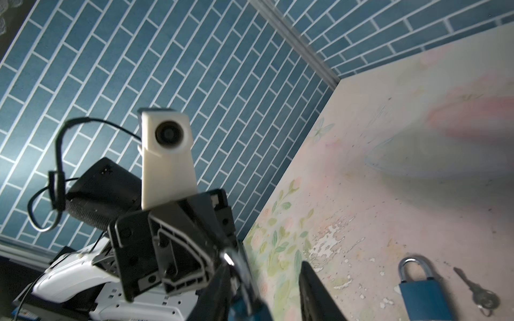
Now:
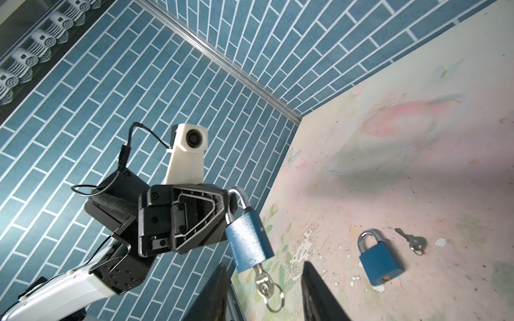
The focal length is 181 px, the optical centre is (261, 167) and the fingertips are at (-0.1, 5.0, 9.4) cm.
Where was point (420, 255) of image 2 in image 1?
[487, 315]
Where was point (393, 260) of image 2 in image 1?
[445, 306]
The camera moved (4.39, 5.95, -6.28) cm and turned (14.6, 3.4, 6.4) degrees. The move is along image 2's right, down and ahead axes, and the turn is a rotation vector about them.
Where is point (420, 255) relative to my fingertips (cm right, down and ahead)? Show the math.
Same point in image 1: (487, 315)
Lens distortion: small
With the camera's turn undone = (487, 315) rotated by (-14.6, -3.4, -6.4) degrees = (535, 360)
Parallax in x = 535 - 420 = 115 px
Pixels from centre = 535 - 261 = 274 px
Depth = (focal length * move right - pixels from centre * move ahead) / parallax = (181 * 4.39 - 274 * (-6.28)) / 115 = (794.59 - (-1720.72)) / 115 = 2515.31 / 115 = 21.9 cm
Right of the camera ≈ 19.3 cm
Down from the camera ≈ 9.9 cm
From the fingertips = (right, down, depth) - fingertips = (19.3, 9.9, 21.9) - (-0.1, 5.0, 9.4) = (19.4, 4.9, 12.5) cm
Is that point where the fingertips would close? no
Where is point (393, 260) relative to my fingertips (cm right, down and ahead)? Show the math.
Same point in image 1: (445, 306)
Lens distortion: small
With the camera's turn undone = (445, 306) rotated by (-14.6, -3.4, -6.4) degrees = (486, 356)
Parallax in y = 356 - 260 = 96 px
Pixels from centre = 356 - 167 = 189 px
Depth = (focal length * move down - pixels from centre * move ahead) / parallax = (181 * 5.95 - 189 * (-6.28)) / 96 = (1076.95 - (-1186.92)) / 96 = 2263.87 / 96 = 23.6 cm
Right of the camera ≈ 17.2 cm
Down from the camera ≈ 11.2 cm
From the fingertips = (right, down, depth) - fingertips = (17.2, 11.2, 23.6) - (-0.1, 5.0, 9.4) = (17.3, 6.2, 14.2) cm
Is that point where the fingertips would close? no
